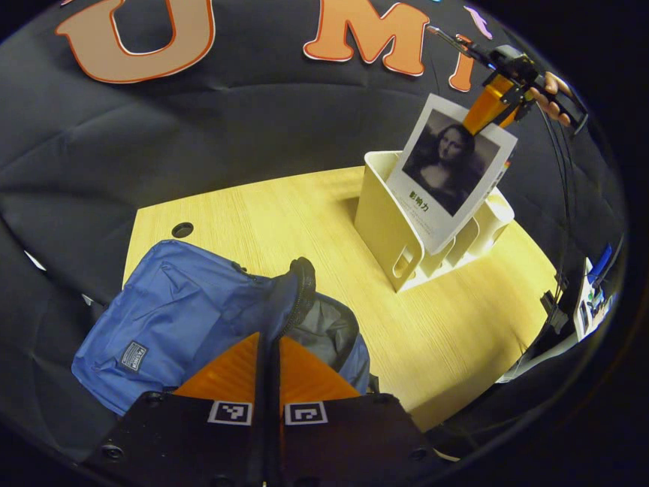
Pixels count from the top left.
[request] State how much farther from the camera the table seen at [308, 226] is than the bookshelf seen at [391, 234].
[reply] around 12.2 cm
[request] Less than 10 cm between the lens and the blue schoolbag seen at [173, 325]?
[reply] nope
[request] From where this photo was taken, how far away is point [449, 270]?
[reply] around 52.7 cm
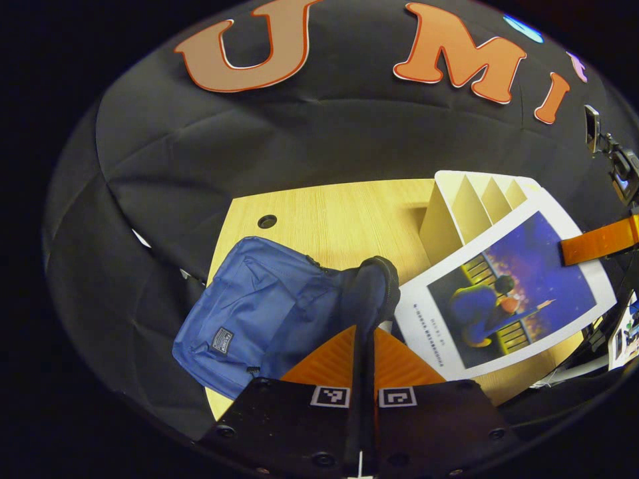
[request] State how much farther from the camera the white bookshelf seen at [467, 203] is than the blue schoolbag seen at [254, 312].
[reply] around 6.9 cm
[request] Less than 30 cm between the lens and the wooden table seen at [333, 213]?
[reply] nope
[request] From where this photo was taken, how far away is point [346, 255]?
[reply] around 51.2 cm
